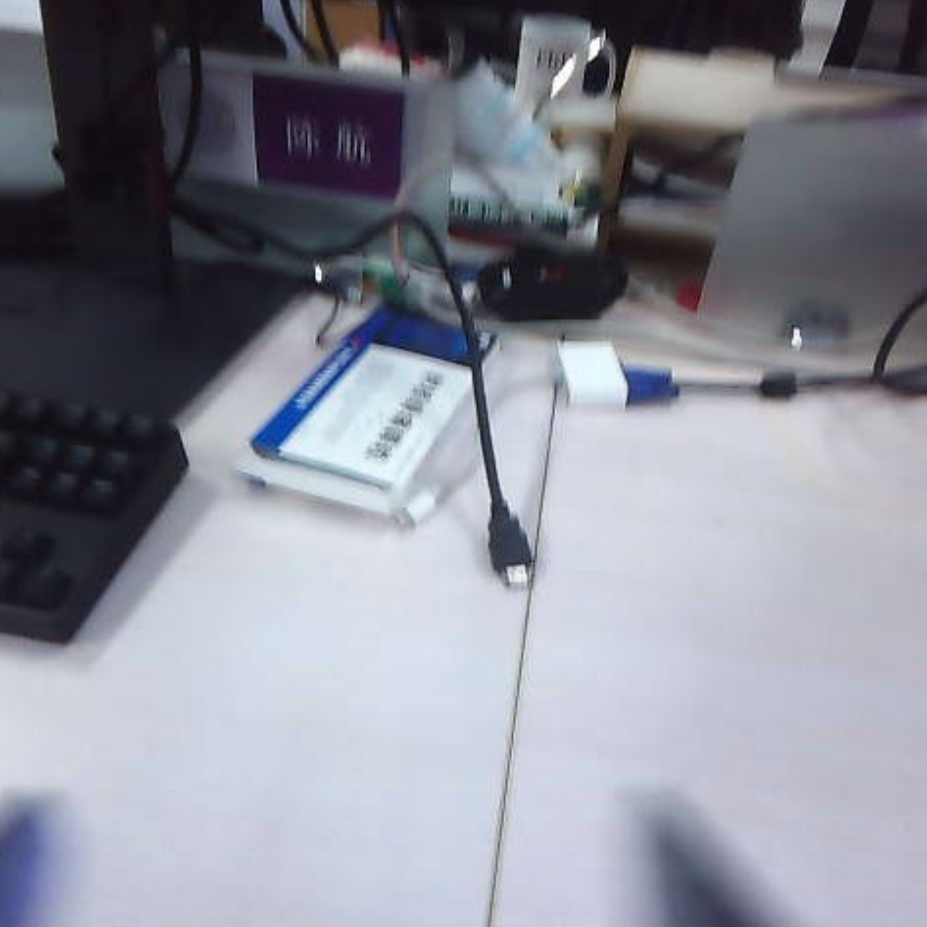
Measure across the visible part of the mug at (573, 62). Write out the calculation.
Physical span ≈ 11.0 cm
Edges: (518, 62), (616, 62)
Apparent span = 616 - 518 = 98 px
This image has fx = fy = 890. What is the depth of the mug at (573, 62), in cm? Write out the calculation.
Distance from the camera = focal length × physical span / apparent span = 890 × 11.0 / 98 = 99.9 cm
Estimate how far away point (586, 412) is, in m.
0.585
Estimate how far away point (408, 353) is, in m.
0.588
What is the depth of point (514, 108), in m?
0.725
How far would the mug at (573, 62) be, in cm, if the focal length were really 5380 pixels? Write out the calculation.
Distance from the camera = focal length × physical span / apparent span = 5380 × 11.0 / 98 = 603.9 cm
